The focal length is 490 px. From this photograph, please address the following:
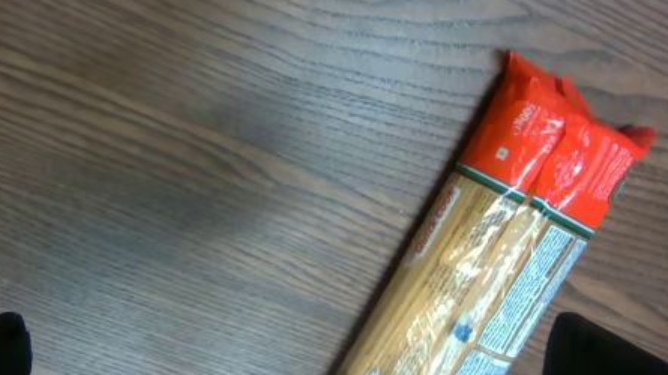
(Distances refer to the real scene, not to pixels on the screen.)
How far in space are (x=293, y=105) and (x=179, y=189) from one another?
7.5 centimetres

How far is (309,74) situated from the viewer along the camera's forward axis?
0.831 feet

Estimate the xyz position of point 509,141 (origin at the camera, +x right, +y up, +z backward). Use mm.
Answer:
(87, 23, -255)

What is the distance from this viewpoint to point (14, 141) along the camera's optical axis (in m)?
0.23

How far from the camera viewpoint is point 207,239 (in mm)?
263

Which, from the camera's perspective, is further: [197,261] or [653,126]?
[653,126]

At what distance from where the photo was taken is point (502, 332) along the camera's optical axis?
0.27m

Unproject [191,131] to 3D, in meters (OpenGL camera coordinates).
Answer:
(-0.075, 0.029, -0.248)

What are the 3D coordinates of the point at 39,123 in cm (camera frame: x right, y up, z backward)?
(-15.0, 3.2, -23.1)

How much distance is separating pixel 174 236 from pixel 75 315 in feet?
0.24

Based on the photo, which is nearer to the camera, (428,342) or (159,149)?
(159,149)

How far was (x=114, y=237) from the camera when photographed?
253 mm

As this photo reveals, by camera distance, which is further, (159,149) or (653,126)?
(653,126)

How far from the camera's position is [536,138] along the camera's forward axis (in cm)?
25.3

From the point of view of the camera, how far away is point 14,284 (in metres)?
0.25

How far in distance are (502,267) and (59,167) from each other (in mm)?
235

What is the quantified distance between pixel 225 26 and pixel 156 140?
69 mm

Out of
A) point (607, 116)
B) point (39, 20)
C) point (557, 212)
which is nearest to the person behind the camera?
point (39, 20)

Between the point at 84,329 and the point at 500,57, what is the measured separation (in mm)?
274

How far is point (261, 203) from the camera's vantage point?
0.26 meters

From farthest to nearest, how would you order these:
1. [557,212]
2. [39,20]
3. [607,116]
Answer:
[607,116], [557,212], [39,20]

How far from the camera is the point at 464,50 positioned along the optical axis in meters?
0.27

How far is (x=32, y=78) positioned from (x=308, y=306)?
192 mm
